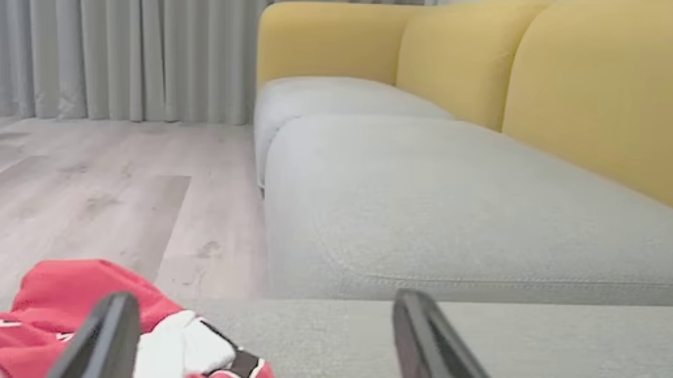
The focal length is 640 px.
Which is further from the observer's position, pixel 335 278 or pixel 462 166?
pixel 462 166

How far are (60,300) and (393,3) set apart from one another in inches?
143.67

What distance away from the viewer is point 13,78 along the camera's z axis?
3.569m

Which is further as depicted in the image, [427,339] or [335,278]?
[335,278]

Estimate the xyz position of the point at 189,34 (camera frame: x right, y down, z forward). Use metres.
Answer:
(-0.838, -0.877, 3.680)

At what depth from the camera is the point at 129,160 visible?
2.646m

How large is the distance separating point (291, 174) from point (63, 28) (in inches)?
116.04

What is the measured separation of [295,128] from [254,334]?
113.5 cm

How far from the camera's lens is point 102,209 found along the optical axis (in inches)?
76.80

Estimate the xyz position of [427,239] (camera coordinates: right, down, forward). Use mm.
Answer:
(101, 58, 732)

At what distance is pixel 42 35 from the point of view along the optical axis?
3.549 metres

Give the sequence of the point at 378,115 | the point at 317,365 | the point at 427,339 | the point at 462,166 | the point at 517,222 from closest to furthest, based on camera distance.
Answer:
the point at 427,339 < the point at 317,365 < the point at 517,222 < the point at 462,166 < the point at 378,115

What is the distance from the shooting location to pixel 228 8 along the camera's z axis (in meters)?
3.684

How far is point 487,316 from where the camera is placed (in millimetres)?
476

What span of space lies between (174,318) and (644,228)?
66.8 cm

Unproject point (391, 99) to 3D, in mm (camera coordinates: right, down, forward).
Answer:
(176, -287, 2166)

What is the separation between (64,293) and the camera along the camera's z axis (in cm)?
39.3

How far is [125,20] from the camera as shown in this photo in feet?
11.837

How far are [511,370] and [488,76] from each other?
155.8cm

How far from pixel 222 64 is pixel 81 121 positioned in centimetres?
87.7

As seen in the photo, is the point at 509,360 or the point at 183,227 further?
the point at 183,227

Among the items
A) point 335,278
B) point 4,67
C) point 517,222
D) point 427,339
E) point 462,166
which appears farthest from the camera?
point 4,67

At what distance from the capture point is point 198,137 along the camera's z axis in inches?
129.88
